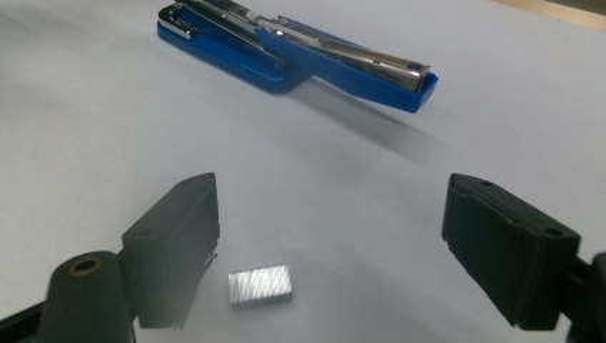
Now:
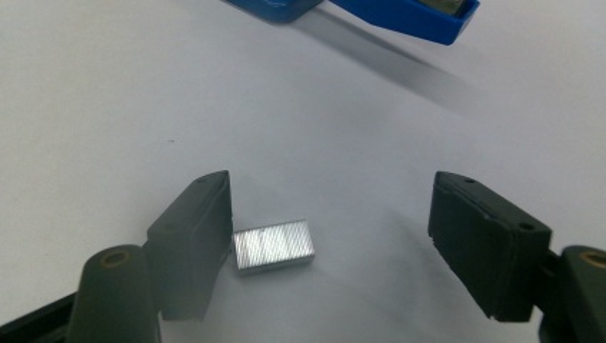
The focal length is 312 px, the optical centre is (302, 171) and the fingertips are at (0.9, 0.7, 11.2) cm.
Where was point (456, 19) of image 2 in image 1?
[416, 94]
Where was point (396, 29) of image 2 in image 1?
[372, 99]
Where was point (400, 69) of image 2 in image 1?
[380, 130]
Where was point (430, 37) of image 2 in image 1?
[400, 107]
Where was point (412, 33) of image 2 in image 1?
[385, 102]
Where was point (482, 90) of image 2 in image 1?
[453, 146]
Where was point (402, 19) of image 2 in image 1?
[374, 92]
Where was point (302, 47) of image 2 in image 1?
[296, 114]
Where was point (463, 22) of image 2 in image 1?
[422, 95]
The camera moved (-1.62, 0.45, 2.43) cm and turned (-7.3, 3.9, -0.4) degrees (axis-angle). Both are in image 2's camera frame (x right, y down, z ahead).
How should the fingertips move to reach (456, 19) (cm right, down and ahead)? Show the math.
Match in image 1: (416, 94)
Lens distortion: small
Corrected for the turn = (416, 94) rotated by (7.3, -3.9, 0.4) degrees = (397, 53)
Shift in x = 397 − 456 = -59 px
Pixels from centre = 397 − 302 = 95 px
Depth = (focal length × move right − pixels from centre × move ahead) / shift = (312 × (-1.62) − 95 × 2.43) / (-59) = (-505.44 − 230.85) / (-59) = -736.29 / (-59) = 12.5 cm
Right of the camera = (x − centre x) × depth / focal length = (456 − 302) × 12.5 / 312 = 6.2 cm
Down from the camera = (y − centre y) × depth / focal length = (19 − 171) × 12.5 / 312 = -6.1 cm
From the fingertips = (right, down, depth) − fingertips = (6.2, -6.1, 12.5) − (0.9, 0.7, 11.2) = (5.3, -6.8, 1.3) cm
Would closing now pinch that exact spot? no
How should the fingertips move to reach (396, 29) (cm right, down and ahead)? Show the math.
Match in image 1: (372, 99)
Lens distortion: small
Corrected for the turn = (372, 99) rotated by (7.3, -3.9, 0.4) degrees = (353, 57)
Shift in x = 353 − 396 = -43 px
Pixels from centre = 353 − 302 = 51 px
Depth = (focal length × move right − pixels from centre × move ahead) / shift = (312 × (-1.62) − 51 × 2.43) / (-43) = (-505.44 − 123.93) / (-43) = -629.37 / (-43) = 14.6 cm
Right of the camera = (x − centre x) × depth / focal length = (396 − 302) × 14.6 / 312 = 4.4 cm
Down from the camera = (y − centre y) × depth / focal length = (29 − 171) × 14.6 / 312 = -6.6 cm
From the fingertips = (right, down, depth) − fingertips = (4.4, -6.6, 14.6) − (0.9, 0.7, 11.2) = (3.5, -7.3, 3.4) cm
Would closing now pinch that exact spot? no
